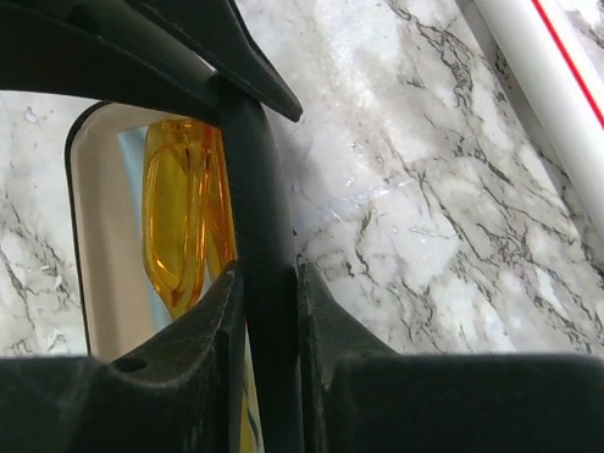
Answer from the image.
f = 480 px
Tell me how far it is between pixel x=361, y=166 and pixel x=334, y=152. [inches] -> 0.5 inches
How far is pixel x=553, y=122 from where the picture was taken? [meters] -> 0.179 meters
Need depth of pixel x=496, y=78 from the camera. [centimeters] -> 20.1 centimeters
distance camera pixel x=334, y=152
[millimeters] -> 209 millimeters
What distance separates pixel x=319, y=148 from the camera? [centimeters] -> 21.0 centimeters
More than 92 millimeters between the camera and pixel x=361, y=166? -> Yes
